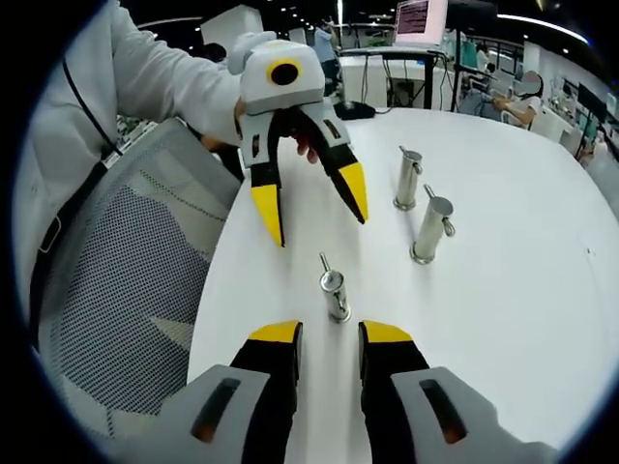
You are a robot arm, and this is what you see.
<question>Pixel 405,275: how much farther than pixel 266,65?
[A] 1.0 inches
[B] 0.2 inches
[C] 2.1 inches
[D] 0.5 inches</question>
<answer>[C] 2.1 inches</answer>
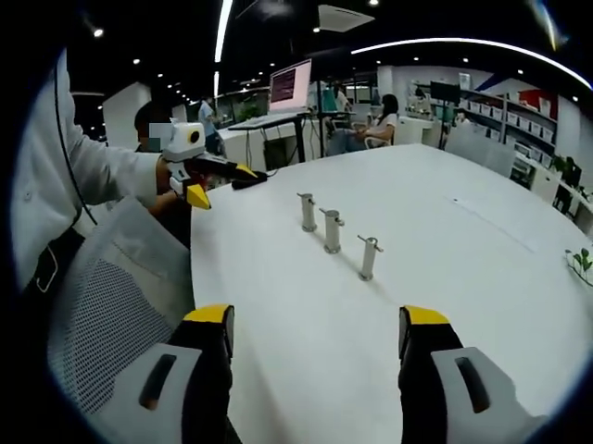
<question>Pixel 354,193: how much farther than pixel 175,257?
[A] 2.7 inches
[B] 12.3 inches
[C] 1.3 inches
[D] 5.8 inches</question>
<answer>[D] 5.8 inches</answer>
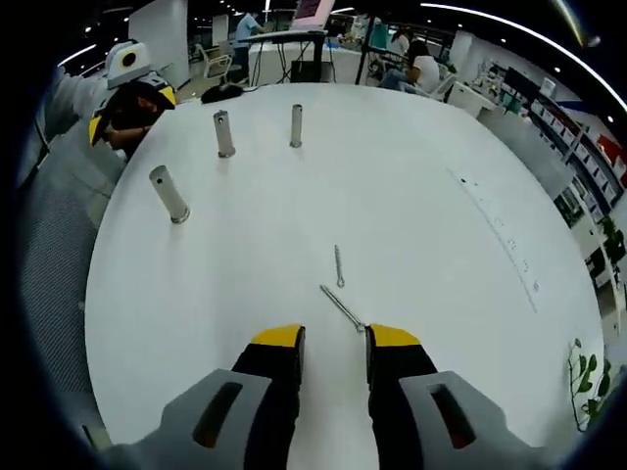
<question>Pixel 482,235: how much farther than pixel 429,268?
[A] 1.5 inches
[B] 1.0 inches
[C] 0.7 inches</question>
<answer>[A] 1.5 inches</answer>
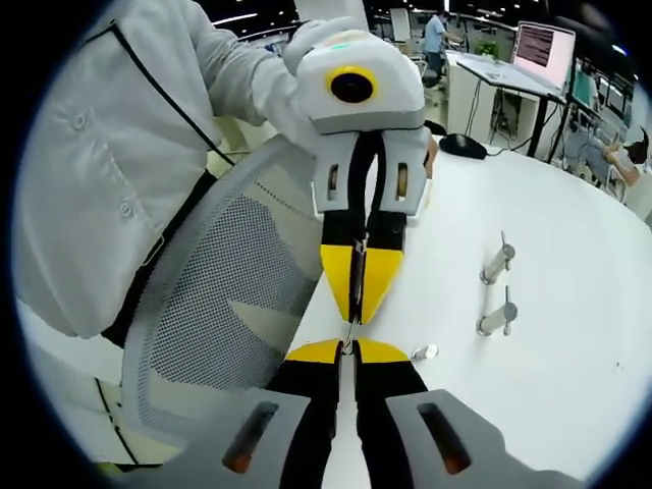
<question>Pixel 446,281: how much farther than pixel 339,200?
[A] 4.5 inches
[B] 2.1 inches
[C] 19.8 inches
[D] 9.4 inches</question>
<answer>[A] 4.5 inches</answer>
